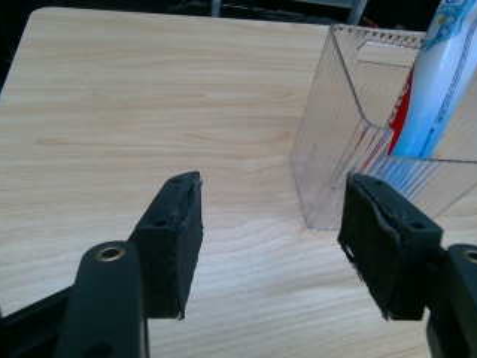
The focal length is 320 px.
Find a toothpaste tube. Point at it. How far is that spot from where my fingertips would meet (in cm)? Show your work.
Where the fingertips would meet: at (269, 200), depth ≈ 11.4 cm
Toothpaste tube: at (465, 21), depth ≈ 19.5 cm
Forward = object depth - fingertip depth = 19.5 - 11.4 = 8.1 cm
Right of the fingertips ≈ 12.6 cm
Down from the fingertips ≈ -10.3 cm
Total distance = √(forward² + right² + down²) = √(8.1² + 12.6² + (-10.3)²) = 18.2 cm
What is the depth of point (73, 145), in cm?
25.9
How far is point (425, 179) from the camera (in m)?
0.20
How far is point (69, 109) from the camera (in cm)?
28.3
